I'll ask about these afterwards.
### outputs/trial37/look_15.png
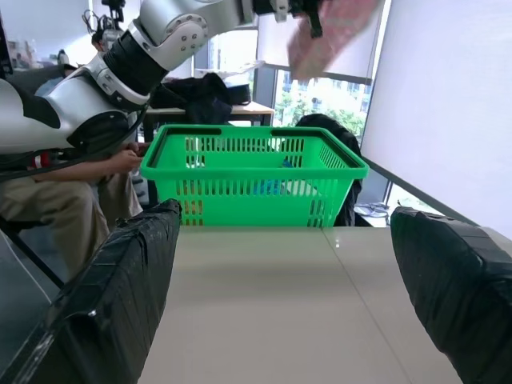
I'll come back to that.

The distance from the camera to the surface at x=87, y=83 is 311 millimeters.
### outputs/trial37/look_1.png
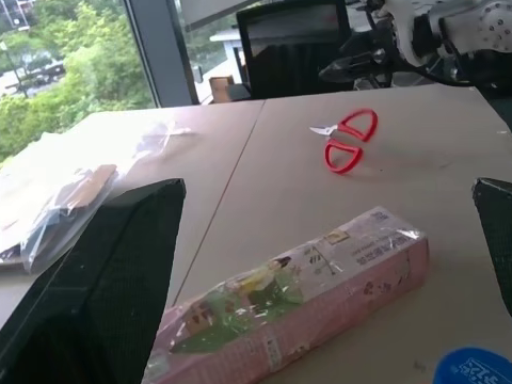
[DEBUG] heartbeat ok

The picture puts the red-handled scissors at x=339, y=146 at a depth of 534 millimeters.
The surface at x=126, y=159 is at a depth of 636 millimeters.
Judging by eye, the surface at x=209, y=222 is 476 millimeters from the camera.
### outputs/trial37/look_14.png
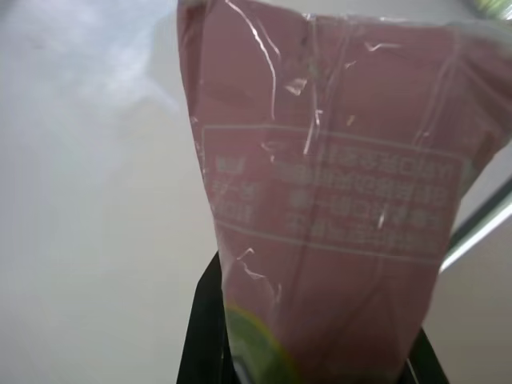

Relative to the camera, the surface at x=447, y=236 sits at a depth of 62 millimeters.
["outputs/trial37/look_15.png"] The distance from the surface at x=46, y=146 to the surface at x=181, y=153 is 500 millimeters.
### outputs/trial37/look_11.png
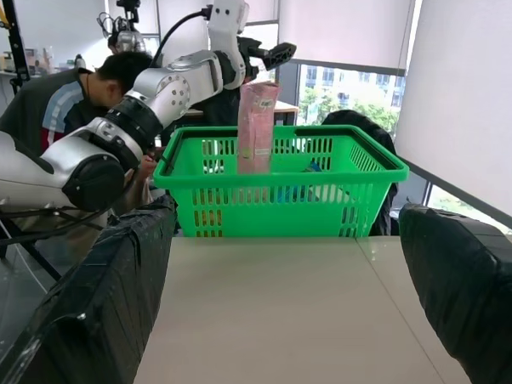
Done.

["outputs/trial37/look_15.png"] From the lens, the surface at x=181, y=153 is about 797 millimeters away.
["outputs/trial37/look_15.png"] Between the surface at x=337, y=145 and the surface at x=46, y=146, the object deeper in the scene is the surface at x=337, y=145.
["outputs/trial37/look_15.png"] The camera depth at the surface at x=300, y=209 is 588 millimeters.
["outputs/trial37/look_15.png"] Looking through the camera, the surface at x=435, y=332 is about 76 millimeters away.
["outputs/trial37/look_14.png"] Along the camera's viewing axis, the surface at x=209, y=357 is 61 millimeters out.
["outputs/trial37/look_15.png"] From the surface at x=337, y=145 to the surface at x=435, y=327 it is 650 millimeters.
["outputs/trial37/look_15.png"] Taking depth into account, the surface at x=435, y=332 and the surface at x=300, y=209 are 514 millimeters apart.
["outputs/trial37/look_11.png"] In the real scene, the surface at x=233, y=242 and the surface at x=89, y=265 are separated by 493 millimeters, point to point.
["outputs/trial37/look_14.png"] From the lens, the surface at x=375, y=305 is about 60 millimeters away.
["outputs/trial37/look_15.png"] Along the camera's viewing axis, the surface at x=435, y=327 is 77 millimeters out.
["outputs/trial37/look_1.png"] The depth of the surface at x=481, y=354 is 150 millimeters.
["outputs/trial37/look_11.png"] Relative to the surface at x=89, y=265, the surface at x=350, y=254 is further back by 476 millimeters.
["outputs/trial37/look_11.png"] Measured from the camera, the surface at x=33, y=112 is 1038 millimeters away.
